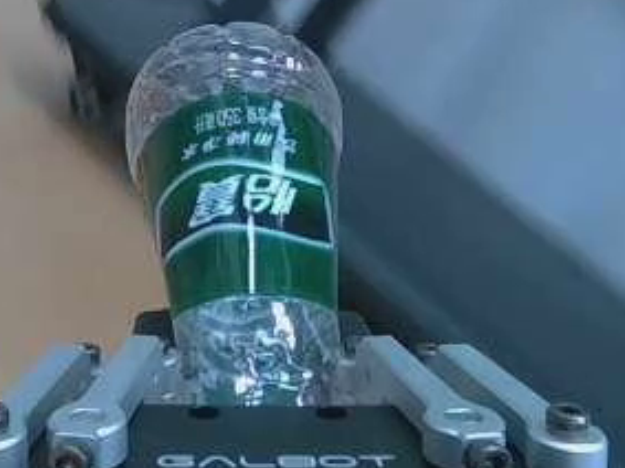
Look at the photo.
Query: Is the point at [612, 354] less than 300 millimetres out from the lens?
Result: No
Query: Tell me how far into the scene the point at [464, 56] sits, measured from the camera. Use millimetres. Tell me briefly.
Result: Roughly 917 millimetres from the viewpoint.
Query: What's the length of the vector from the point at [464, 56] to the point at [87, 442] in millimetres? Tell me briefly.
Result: ~850 millimetres
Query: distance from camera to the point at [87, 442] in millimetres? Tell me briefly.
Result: Around 117 millimetres.
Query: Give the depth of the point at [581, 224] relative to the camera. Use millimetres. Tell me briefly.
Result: Around 920 millimetres.
